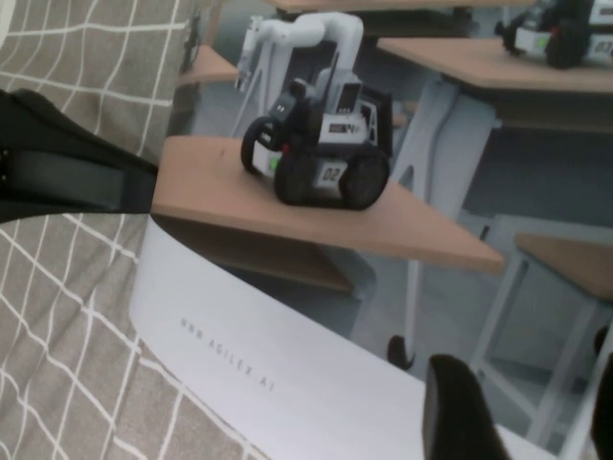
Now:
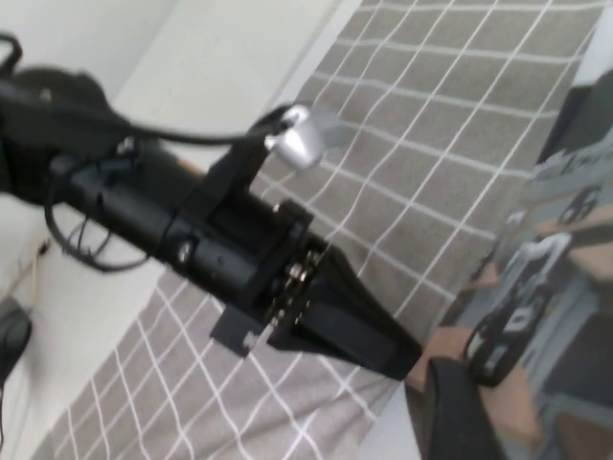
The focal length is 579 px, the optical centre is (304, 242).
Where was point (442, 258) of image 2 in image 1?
[163, 69]
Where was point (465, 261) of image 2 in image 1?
[182, 60]
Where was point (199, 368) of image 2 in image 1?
[0, 301]
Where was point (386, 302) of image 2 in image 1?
[127, 143]
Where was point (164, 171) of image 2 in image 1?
moved
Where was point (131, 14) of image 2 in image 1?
out of view
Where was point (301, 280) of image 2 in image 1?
out of view
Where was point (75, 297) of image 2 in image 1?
out of view
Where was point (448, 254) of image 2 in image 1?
[168, 62]
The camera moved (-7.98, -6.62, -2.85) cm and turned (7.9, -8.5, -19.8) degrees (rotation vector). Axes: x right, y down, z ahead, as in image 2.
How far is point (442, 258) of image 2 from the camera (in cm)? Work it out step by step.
Match in image 1: (163, 69)
Lens distortion: small
With the camera's turn undone = (163, 69) rotated by (-7.9, 8.5, 19.8) degrees = (303, 133)
Disparity in x = 303 − 442 = -139 px
Pixels from centre = 303 − 304 = -1 px
Depth = (focal length × move right − pixels from centre × move ahead) / disparity = (579 × (-7.98) − (-1) × (-2.85)) / (-139) = (-4620.42 − 2.85) / (-139) = -4623.27 / (-139) = 33.3 cm
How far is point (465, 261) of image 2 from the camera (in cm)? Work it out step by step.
Match in image 1: (182, 60)
Lens distortion: small
With the camera's turn undone = (182, 60) rotated by (-7.9, 8.5, 19.8) degrees = (323, 130)
Disparity in x = 323 − 465 = -142 px
Pixels from centre = 323 − 304 = 19 px
Depth = (focal length × move right − pixels from centre × move ahead) / disparity = (579 × (-7.98) − 19 × (-2.85)) / (-142) = (-4620.42 − (-54.15)) / (-142) = -4566.27 / (-142) = 32.2 cm
